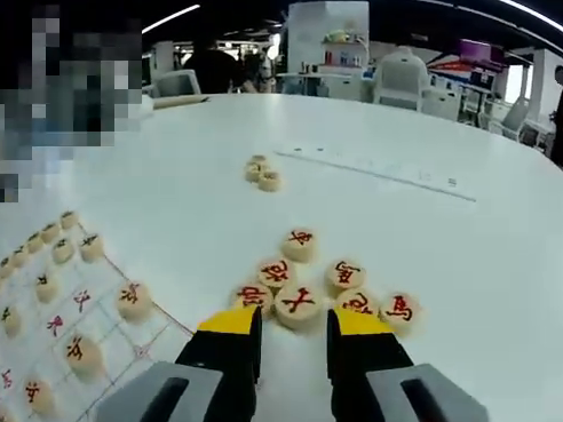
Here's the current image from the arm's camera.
<question>How far is the spot at pixel (229, 33) from me, looking through this camera? Roughly is fine. Tell me briefly.</question>
<answer>391 centimeters or so.</answer>
<question>How far apart, point to point, are the spot at pixel (413, 331) and the spot at pixel (307, 243)? Roughly is fine. Tell me briefly.</question>
<answer>10 centimeters</answer>
<question>What depth does the camera see the spot at pixel (307, 243) at? Roughly is fine. Tell me briefly.</question>
<answer>Roughly 18 centimeters from the viewpoint.</answer>
<question>Looking at this photo, what's the depth of the spot at pixel (413, 331)? Roughly is fine. Tell me briefly.</question>
<answer>12 centimeters from the camera.</answer>
